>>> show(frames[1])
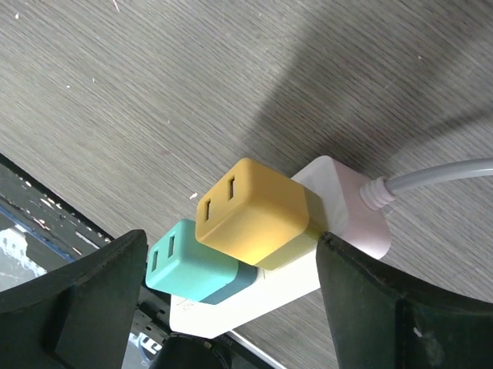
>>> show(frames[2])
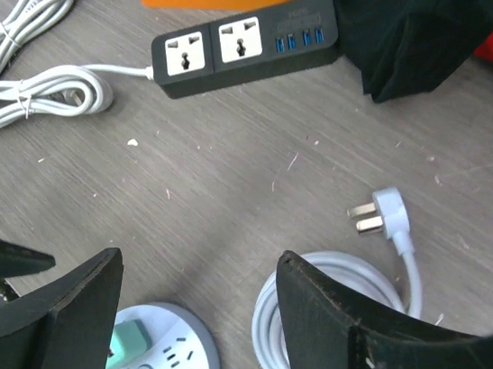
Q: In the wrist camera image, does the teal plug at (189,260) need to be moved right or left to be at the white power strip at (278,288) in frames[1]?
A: Right.
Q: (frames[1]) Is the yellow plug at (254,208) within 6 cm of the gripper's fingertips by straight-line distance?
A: Yes.
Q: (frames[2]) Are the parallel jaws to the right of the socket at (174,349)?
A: Yes.
